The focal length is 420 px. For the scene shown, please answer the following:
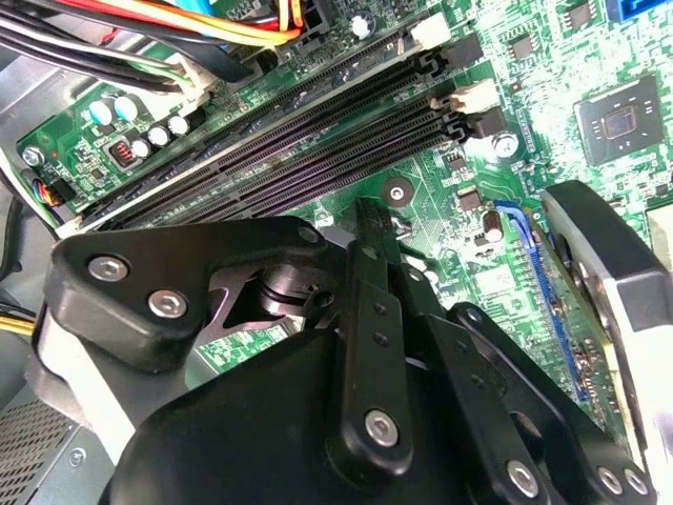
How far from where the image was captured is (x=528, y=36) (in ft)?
0.387

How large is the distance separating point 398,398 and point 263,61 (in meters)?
0.093

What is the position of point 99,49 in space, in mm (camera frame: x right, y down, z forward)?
(-54, -46, 94)

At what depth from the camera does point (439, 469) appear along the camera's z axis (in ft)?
0.223

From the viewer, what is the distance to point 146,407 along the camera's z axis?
0.069 m

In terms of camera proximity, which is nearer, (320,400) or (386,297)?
(320,400)

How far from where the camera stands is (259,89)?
5.36 inches

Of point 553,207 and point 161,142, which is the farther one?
point 161,142

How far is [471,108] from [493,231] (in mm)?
46

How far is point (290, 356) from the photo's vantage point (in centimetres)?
7.8

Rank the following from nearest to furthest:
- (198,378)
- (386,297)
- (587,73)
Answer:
(386,297)
(587,73)
(198,378)

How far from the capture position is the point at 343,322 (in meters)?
0.090

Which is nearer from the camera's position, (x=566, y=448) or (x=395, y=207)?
(x=566, y=448)

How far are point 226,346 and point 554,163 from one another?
0.541 feet

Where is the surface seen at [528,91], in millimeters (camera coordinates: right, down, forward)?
(59, -49, 126)

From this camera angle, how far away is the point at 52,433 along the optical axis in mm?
162

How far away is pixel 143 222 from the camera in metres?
0.168

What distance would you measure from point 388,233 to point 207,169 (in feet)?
0.223

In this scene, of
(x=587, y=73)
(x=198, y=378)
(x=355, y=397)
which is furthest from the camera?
(x=198, y=378)

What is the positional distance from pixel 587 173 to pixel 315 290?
0.326ft

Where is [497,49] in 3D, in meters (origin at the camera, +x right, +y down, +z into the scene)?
(0.048, -0.059, 0.121)

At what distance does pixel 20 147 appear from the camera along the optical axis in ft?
0.520

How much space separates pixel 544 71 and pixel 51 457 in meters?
0.210
